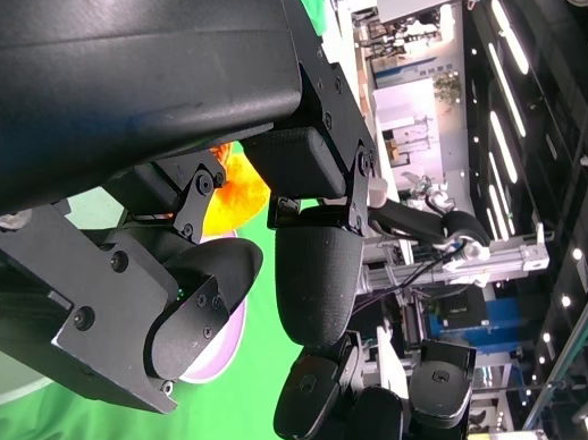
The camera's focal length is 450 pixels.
Is the point at (470, 59) nearer than 9 feet to the camera or not? Yes or no? Answer: no
Is the point at (519, 248) nearer than 6 feet to the camera or not? Yes or no? Answer: no
Is the point at (505, 117) nearer than 30 feet to the camera or not? Yes or no? Answer: yes
Is the point at (82, 408) nearer than 0.7 feet to the camera or not? Yes or no? Answer: no
